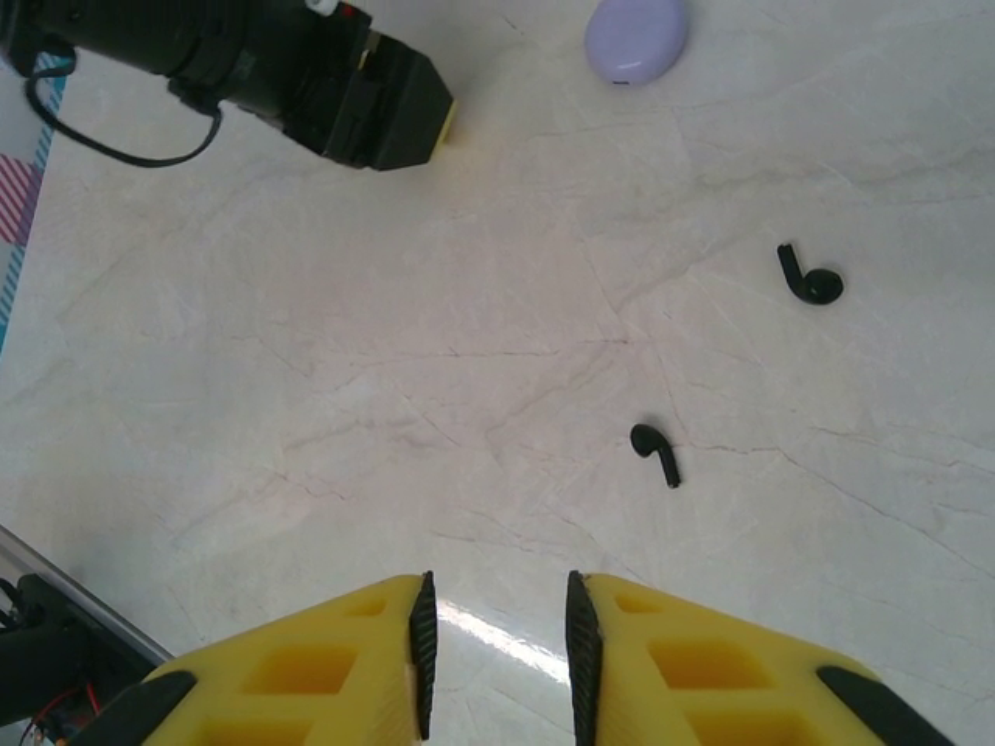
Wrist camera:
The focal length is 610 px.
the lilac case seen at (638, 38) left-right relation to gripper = Right
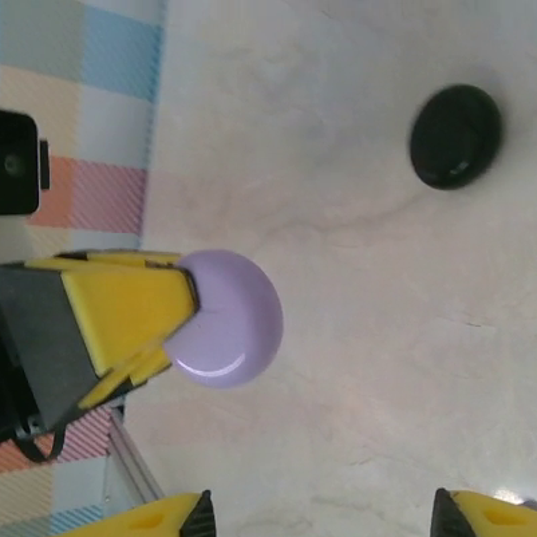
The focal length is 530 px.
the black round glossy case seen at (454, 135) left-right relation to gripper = Right
